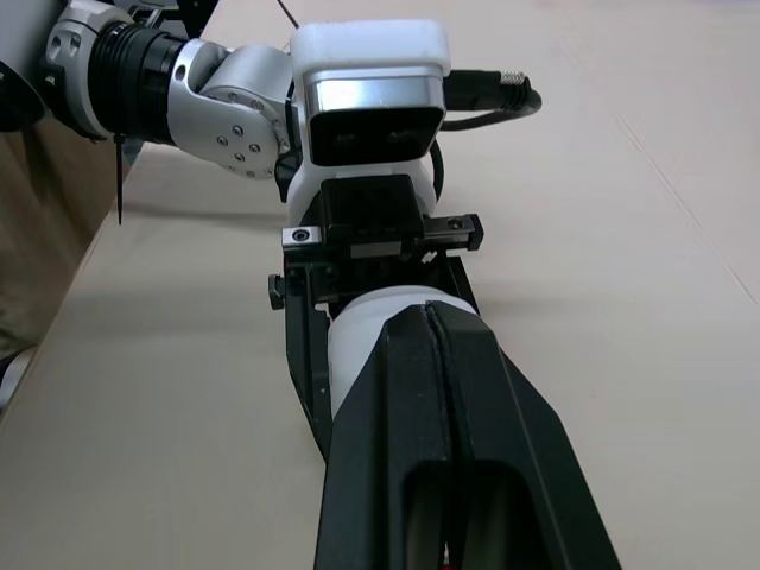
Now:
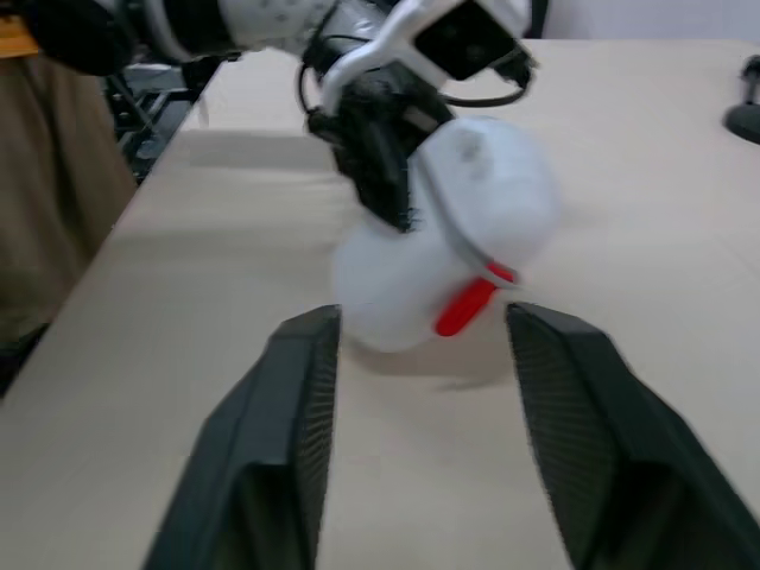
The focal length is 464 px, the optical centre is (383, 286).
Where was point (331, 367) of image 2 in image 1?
on the gripper
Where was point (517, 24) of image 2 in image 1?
moved
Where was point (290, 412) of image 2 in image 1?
on the gripper
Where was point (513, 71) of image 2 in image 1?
moved
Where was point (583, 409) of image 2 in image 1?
on the gripper
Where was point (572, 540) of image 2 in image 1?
on the gripper
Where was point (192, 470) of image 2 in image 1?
on the gripper
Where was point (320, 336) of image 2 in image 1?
on the gripper
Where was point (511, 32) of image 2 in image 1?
moved
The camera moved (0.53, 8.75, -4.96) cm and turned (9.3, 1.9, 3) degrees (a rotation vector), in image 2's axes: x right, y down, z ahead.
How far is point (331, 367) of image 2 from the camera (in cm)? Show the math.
Match in image 1: it moves with the camera, so can't triangulate
Depth by eye ≈ 8.7 cm
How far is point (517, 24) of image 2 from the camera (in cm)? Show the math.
Match in image 1: it moved, so can't triangulate
Depth by eye ≈ 21.0 cm
